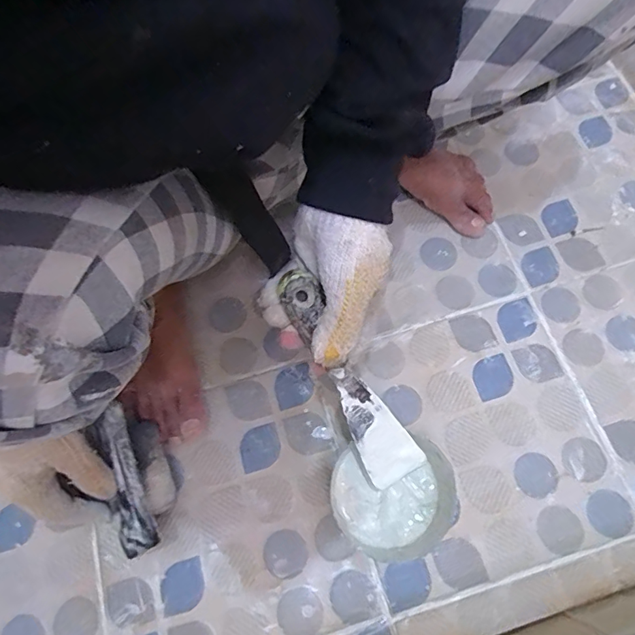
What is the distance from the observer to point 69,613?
1.417 feet

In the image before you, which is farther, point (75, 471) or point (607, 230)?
point (607, 230)

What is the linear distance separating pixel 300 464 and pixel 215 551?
0.367 feet

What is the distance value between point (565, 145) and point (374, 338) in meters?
0.356

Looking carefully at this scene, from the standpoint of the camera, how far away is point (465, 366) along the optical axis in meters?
0.495

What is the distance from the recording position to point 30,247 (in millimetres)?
180

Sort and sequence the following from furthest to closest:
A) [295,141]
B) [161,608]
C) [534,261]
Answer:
1. [534,261]
2. [161,608]
3. [295,141]

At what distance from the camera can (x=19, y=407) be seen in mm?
192

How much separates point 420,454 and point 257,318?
9.16 inches

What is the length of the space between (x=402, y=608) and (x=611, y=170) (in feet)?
1.786

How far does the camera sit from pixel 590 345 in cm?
49.5

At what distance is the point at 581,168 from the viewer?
1.891 ft

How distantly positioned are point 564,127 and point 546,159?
0.058 metres

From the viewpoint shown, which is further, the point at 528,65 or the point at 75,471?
the point at 75,471

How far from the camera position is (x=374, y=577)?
1.400 feet

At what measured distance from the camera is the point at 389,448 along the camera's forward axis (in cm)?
38.1

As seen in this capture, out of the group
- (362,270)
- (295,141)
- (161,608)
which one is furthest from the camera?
(161,608)

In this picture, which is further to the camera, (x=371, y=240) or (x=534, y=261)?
(x=534, y=261)

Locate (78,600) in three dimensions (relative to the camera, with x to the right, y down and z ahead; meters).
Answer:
(-0.221, 0.261, 0.433)

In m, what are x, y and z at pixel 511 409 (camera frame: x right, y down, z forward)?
(0.197, 0.093, 0.475)

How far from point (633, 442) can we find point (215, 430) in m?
0.412

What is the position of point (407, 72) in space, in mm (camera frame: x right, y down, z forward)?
(53, -145, 277)

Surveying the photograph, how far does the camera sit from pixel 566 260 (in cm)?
53.2
